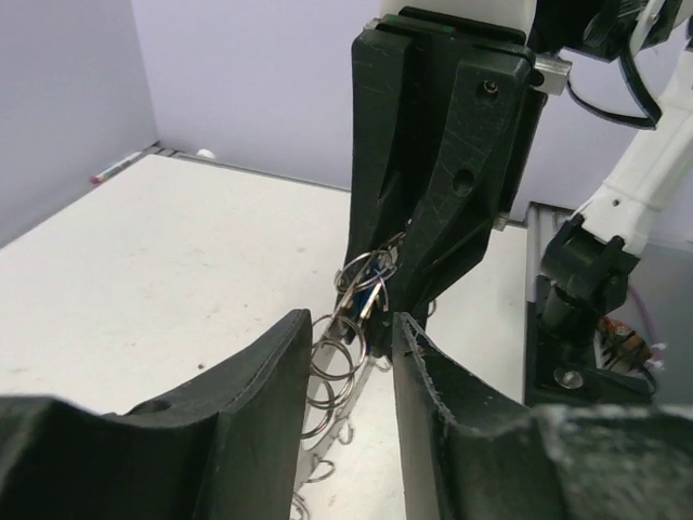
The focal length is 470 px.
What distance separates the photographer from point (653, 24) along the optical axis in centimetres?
24.5

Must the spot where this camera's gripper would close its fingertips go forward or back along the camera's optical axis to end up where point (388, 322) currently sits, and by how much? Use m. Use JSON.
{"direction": "forward", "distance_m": 0.038}

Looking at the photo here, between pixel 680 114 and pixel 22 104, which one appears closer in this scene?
pixel 680 114

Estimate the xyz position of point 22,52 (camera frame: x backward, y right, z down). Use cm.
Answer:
(-67.3, -45.4, -29.0)

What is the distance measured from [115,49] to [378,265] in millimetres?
843

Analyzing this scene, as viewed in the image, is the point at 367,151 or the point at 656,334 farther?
the point at 656,334

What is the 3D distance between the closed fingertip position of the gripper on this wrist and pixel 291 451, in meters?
0.043

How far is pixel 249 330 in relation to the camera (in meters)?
0.552

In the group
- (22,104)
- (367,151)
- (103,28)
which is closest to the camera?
(367,151)

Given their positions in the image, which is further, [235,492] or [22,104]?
[22,104]

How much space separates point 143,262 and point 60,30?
387 millimetres

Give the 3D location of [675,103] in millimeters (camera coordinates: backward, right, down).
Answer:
(-414, 302, -144)

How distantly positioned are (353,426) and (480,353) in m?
0.177

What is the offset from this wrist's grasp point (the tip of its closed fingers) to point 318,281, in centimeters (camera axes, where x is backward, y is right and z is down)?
(-47.9, -3.7, 1.0)

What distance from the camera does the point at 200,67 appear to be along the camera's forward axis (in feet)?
2.833

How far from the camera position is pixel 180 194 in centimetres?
79.4

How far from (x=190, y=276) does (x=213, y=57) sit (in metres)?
0.439

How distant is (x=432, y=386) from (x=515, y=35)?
0.138 meters

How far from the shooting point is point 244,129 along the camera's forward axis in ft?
2.972

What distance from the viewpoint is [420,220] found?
18.0 centimetres

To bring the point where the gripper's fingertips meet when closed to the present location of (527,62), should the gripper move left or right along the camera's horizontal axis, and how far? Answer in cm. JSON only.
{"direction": "right", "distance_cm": 6.0}

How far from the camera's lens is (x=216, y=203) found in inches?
30.61

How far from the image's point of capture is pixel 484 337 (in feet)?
1.830

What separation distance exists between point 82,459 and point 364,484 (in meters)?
0.411

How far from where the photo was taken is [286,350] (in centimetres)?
11.4

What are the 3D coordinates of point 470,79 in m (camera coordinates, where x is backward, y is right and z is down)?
(-0.156, 0.042, -0.061)

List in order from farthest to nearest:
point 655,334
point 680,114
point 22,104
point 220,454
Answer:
point 22,104 > point 655,334 > point 680,114 > point 220,454
